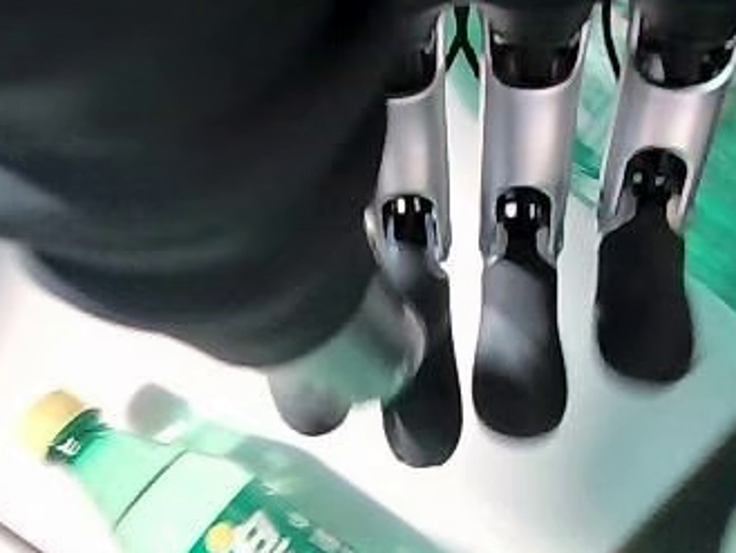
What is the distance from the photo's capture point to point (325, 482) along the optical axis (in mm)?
327

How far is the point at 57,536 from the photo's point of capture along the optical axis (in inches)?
13.90

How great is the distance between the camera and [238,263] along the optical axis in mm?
74

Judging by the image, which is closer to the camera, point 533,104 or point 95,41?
point 95,41

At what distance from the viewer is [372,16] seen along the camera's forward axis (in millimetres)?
68

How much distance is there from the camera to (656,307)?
116mm

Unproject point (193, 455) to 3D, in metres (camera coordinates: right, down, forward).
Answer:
(-0.073, 0.075, 0.291)

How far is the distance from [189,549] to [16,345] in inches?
5.51

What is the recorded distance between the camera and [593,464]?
1.026 ft

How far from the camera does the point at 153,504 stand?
10.86 inches

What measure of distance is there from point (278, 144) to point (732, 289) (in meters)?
0.250

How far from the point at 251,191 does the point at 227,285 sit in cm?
1.3

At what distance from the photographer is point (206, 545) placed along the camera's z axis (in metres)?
0.271

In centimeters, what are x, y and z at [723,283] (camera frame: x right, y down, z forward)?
(13.6, 0.3, 26.8)

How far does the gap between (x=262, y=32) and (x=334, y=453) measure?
286 mm

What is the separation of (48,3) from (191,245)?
2.6cm

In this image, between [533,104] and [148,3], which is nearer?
[148,3]

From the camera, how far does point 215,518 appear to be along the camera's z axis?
275 millimetres

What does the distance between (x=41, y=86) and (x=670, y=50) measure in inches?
3.51

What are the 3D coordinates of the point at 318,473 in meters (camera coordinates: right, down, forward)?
(-0.023, 0.093, 0.327)

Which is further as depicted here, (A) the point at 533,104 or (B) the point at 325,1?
(A) the point at 533,104
